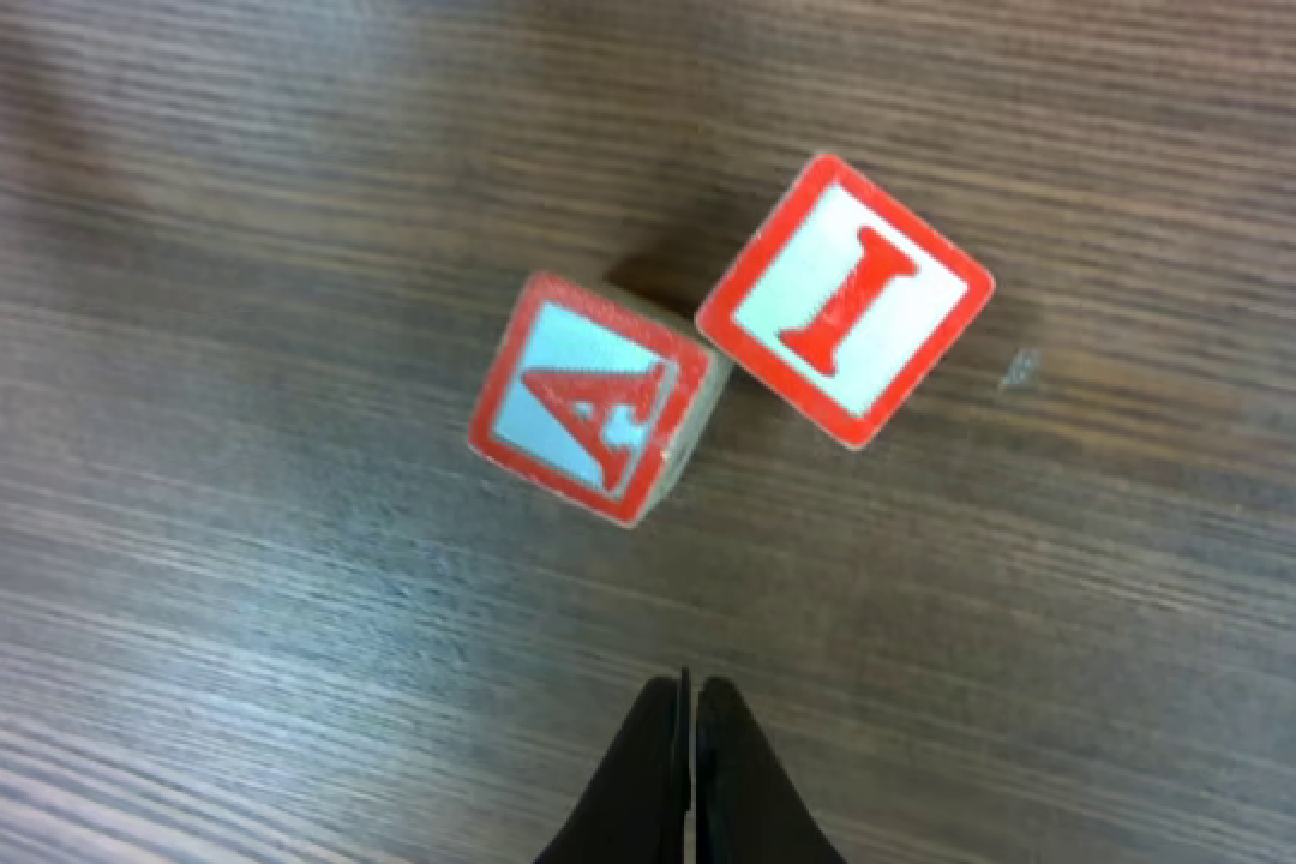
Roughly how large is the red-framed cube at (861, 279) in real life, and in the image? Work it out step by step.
True size ~ 2.9 cm
Edge pixels: (777, 391), (912, 213)
Size in pixels = sqrt((912 - 777)**2 + (391 - 213)**2) = 223 px
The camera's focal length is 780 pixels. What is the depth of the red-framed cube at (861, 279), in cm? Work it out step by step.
Distance = focal length * true size / size in pixels = 780 * 2.9 / 223 = 10.1 cm
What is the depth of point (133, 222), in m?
0.157
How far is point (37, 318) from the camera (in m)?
0.165
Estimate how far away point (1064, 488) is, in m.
0.132
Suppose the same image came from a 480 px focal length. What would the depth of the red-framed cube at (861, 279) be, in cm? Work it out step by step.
Distance = focal length * true size / size in pixels = 480 * 2.9 / 223 = 6.2 cm
